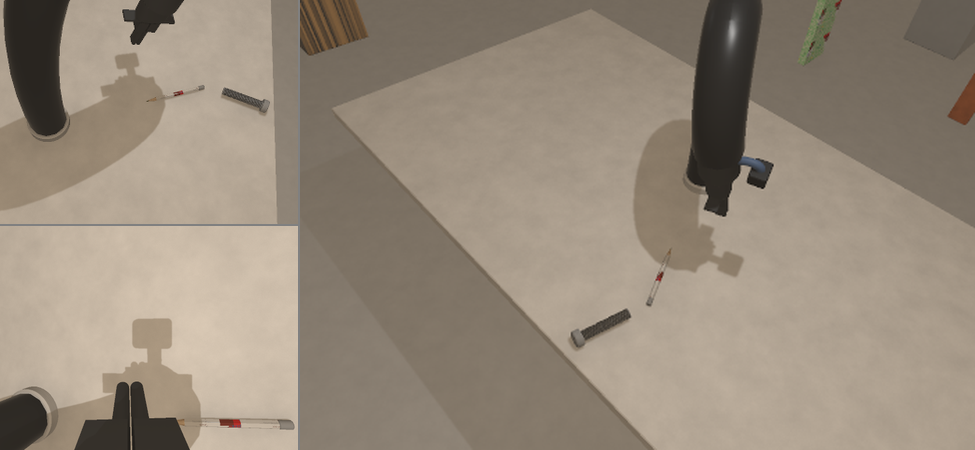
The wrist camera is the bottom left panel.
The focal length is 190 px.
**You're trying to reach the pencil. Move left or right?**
right

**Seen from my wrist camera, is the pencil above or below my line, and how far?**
down: 78mm

